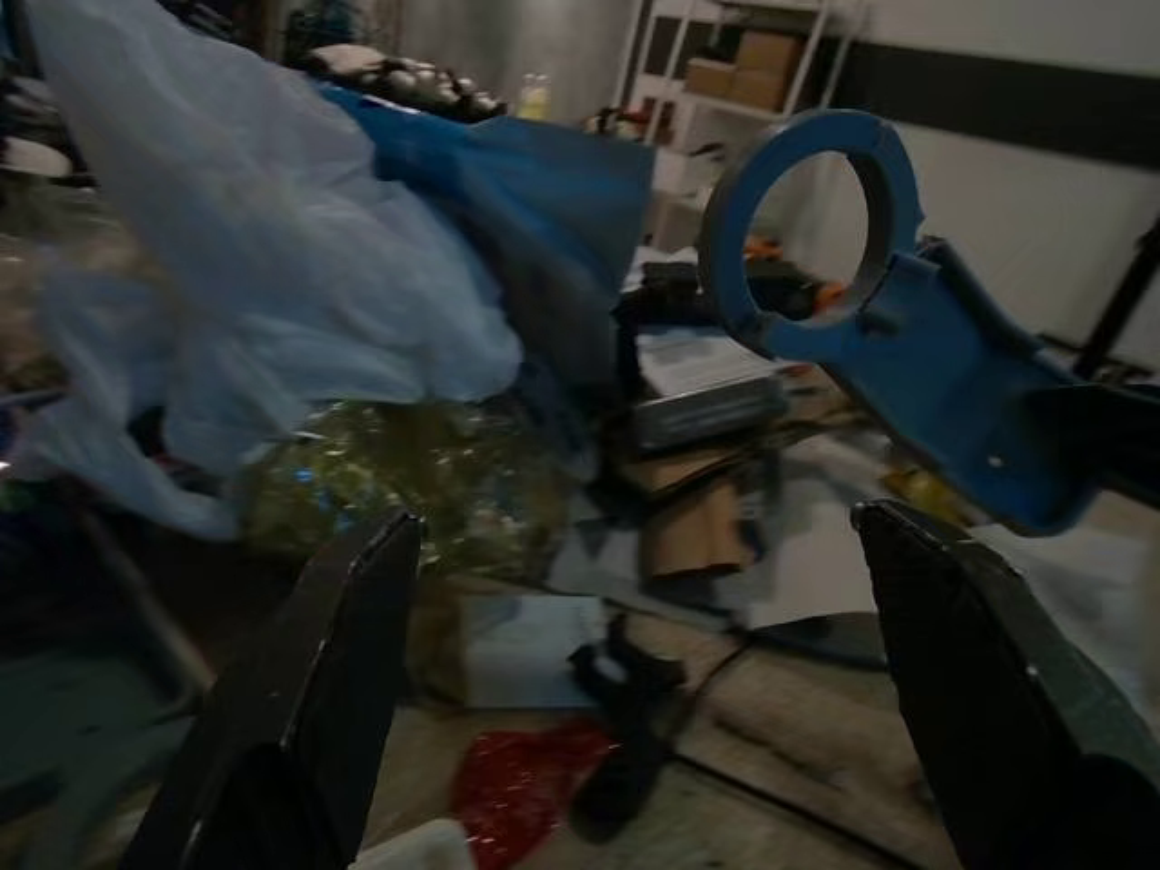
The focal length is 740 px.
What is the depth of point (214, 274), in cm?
22.0
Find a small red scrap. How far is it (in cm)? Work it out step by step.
Pixel: (517, 794)
Endpoints: (469, 748), (562, 814)
Size in the image = sqrt((562 - 469)^2 + (814 - 748)^2) = 114 px
Actual size ≈ 3.4 cm
Distance from the camera = focal length * actual size / size in the image = 740 * 3.4 / 114 = 22.1 cm
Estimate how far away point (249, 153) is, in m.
0.221
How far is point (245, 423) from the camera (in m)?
0.230
